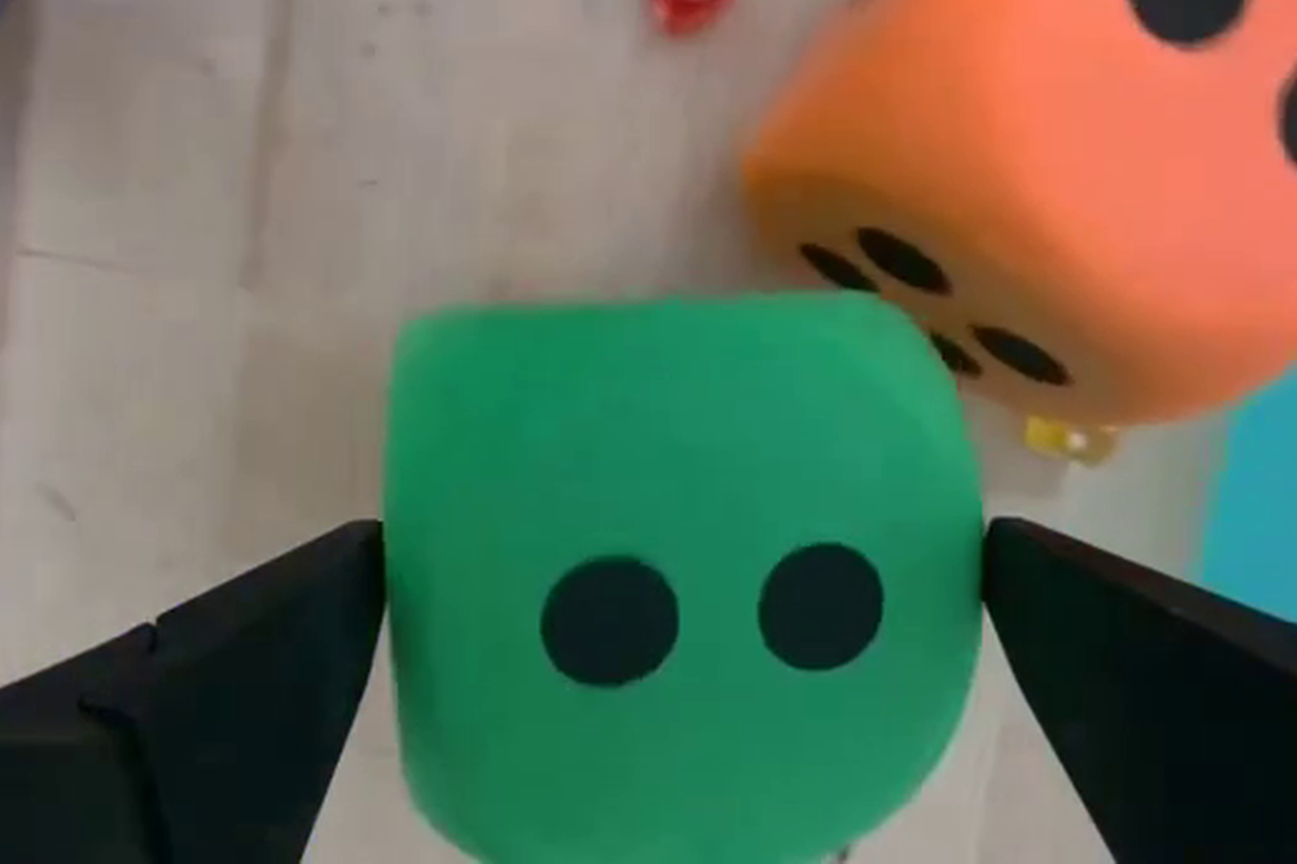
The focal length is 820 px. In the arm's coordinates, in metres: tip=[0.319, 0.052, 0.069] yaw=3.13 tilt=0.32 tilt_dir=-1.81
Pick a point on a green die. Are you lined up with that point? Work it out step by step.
Green die: at (673, 598)
Spot straight below the gripper: (683, 558)
Error right in the picture ~ -0.004 m
Error up in the picture ~ 0.000 m
Picture right, in the arm's axes = (cos(yaw), sin(yaw)) = (cos(3.13), sin(3.13)) = (-1.000, 0.012)
Picture up, in the arm's axes = (-sin(yaw), cos(yaw)) = (-0.012, -1.000)
Move = error right * picture right + error up * picture up = -0.004 * (-1.000, 0.012) + 0.000 * (-0.012, -1.000) = (0.004, 0.000) m
New position = tip + move = (0.319, 0.052) + (0.004, 0.000) = (0.323, 0.052) m
Length of the move = sqrt(0.004**2 + 0.000**2) = 0.004 m
Lined up (within 0.02 m)? 0.004 < 0.02, so yes
